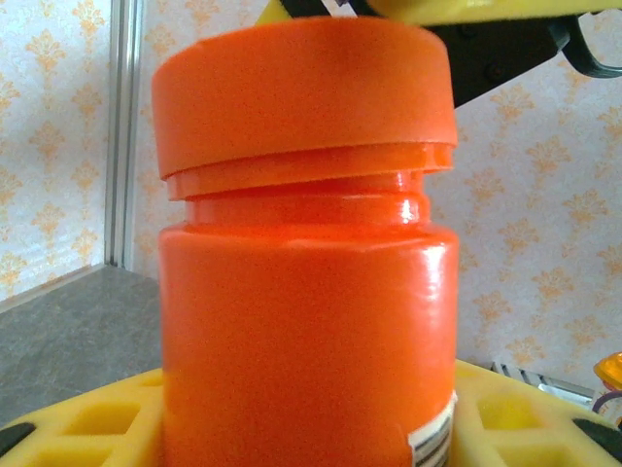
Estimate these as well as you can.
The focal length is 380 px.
Looking at the picture, what's the actual width of the cap, in centimetres?
Answer: roughly 1.9 centimeters
Measure the cap for me, longest side. [centimetres]
Answer: Best guess, 4.5 centimeters.
How far is the cap from me, looking through this camera, in centimetres?
Answer: About 4.7 centimeters from the camera.
